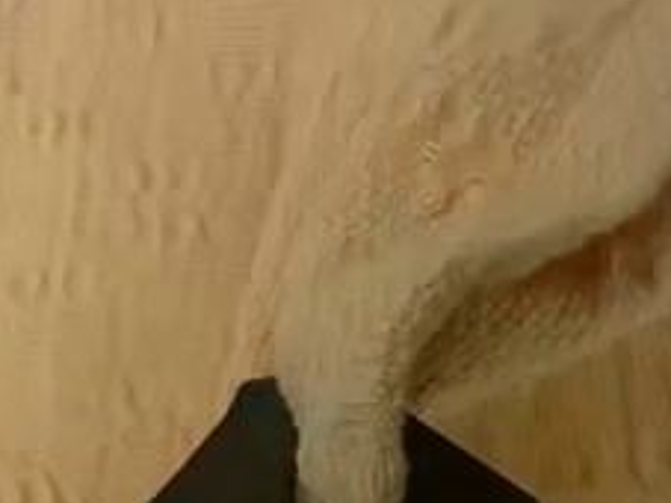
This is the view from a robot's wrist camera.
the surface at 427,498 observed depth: 0.077 meters
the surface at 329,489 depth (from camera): 0.081 meters
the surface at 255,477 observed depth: 0.078 meters
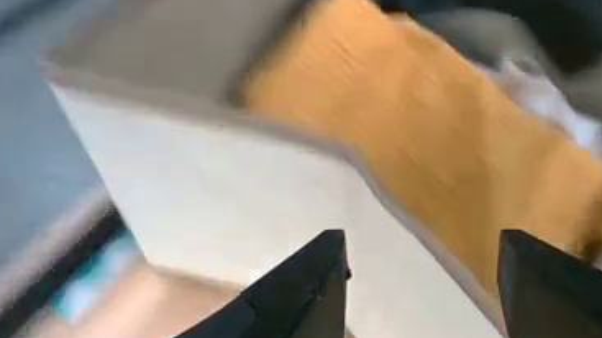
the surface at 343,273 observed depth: 0.096 meters
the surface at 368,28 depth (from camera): 0.372 meters
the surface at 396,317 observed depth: 0.253 meters
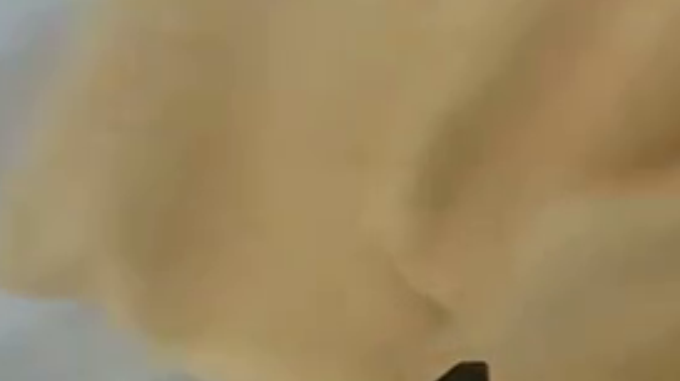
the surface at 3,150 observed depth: 0.228 meters
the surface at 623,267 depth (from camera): 0.164 meters
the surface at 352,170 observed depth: 0.190 meters
